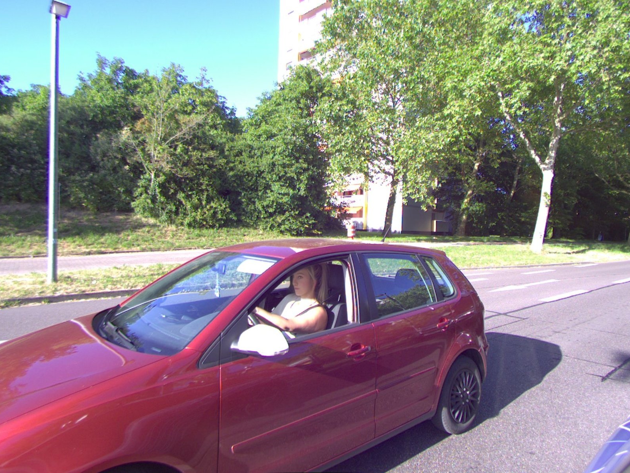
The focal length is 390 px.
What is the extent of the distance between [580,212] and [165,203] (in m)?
52.2

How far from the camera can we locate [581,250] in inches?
1013

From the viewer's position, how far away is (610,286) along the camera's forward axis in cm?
1149

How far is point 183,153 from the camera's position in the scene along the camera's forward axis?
21.0 m

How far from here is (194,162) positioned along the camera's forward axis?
20877 millimetres

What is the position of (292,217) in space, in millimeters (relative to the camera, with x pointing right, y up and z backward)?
(-1274, 1018, -22093)

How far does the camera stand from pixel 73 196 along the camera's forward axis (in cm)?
1818

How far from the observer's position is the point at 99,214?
1848 cm

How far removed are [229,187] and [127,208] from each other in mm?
5306

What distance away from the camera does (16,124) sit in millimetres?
20499

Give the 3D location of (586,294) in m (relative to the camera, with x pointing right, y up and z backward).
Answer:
(6.94, -1.42, -9.98)

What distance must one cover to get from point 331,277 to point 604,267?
18.3m

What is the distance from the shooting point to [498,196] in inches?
1645

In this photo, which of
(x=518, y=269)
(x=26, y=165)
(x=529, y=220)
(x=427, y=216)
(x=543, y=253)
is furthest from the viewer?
(x=427, y=216)

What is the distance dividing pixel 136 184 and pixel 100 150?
2.28 meters

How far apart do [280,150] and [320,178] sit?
3.04m

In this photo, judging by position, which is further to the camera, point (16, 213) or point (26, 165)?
point (26, 165)

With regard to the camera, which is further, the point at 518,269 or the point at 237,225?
the point at 237,225

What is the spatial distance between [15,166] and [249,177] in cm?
1074

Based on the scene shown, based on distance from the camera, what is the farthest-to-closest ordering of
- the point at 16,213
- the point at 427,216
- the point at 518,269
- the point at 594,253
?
the point at 427,216, the point at 594,253, the point at 16,213, the point at 518,269

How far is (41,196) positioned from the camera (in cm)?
1842

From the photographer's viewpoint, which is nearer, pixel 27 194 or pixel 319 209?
pixel 27 194

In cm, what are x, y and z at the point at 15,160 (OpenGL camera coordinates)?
(-1382, 339, -1811)
